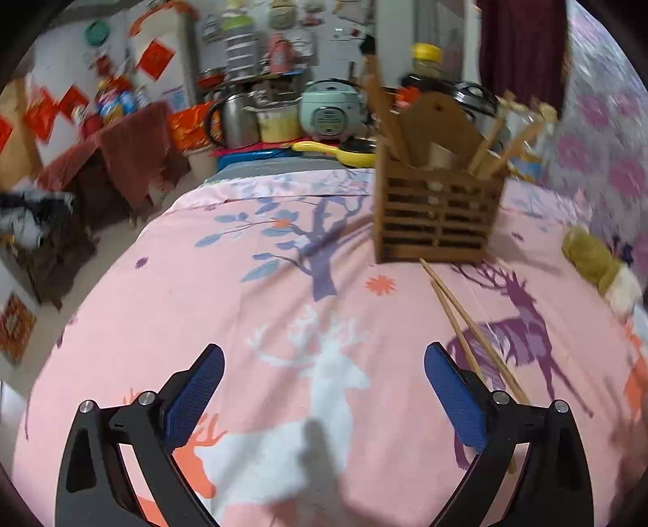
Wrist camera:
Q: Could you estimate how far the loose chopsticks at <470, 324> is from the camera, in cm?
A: 20.7 cm
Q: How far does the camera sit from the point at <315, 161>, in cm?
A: 63.6 cm
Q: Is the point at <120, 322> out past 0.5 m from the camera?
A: No
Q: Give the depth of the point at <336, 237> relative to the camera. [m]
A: 0.317 m
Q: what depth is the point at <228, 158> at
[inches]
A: 30.9 in
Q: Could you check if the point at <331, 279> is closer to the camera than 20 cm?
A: No
